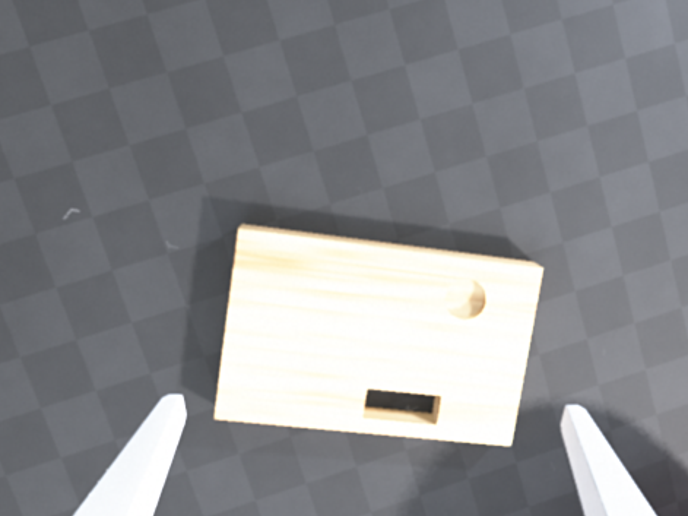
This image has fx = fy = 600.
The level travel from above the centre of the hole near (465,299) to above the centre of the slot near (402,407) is 6.1 centimetres.
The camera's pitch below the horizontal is 77 degrees.
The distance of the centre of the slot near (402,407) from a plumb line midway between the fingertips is 8.1 centimetres.
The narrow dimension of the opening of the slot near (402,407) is 1.6 centimetres.
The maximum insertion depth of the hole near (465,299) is 0.5 centimetres.
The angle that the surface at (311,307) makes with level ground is 0 degrees.
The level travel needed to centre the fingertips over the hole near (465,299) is 6.3 centimetres.
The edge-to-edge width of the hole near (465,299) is 2.1 centimetres.
